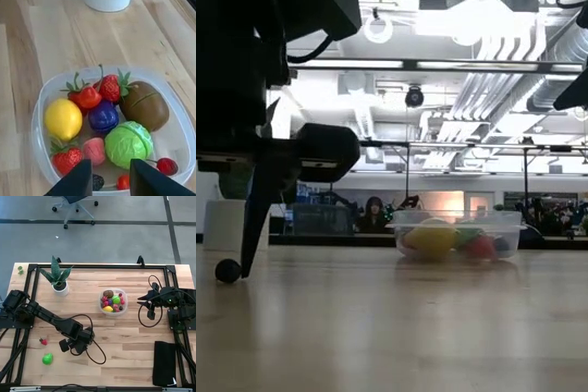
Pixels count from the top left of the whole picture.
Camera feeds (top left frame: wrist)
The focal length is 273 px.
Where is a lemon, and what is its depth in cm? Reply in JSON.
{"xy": [63, 116], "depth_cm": 30.4}
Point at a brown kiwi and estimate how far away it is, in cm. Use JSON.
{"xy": [145, 105], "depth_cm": 31.1}
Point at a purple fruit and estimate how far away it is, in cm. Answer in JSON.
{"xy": [103, 116], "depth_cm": 31.2}
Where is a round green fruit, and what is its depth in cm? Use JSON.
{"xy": [128, 143], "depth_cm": 28.9}
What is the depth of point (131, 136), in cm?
29.0
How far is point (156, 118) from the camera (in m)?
0.310
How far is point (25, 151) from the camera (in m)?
0.322
